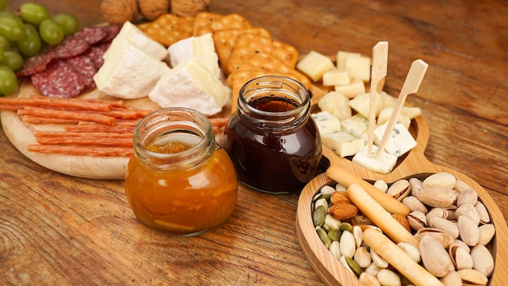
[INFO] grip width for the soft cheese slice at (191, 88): 0.037 m
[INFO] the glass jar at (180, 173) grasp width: 0.068 m
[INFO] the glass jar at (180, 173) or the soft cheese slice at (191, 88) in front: the glass jar
